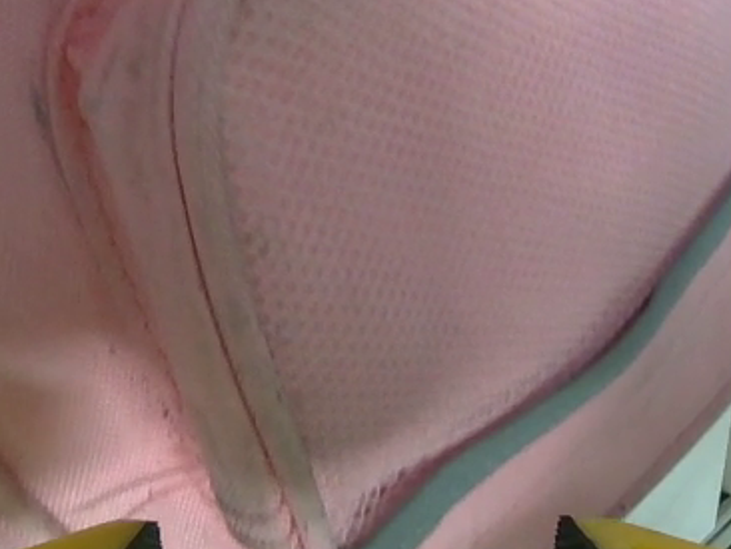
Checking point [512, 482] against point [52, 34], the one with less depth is point [52, 34].
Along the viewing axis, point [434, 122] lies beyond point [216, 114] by 22 mm.
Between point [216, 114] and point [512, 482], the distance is 85 mm.
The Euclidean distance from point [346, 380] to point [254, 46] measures 43 mm.
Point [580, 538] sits 84 mm from the camera.
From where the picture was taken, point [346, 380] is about 101 mm away.
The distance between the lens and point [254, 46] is 82 mm.
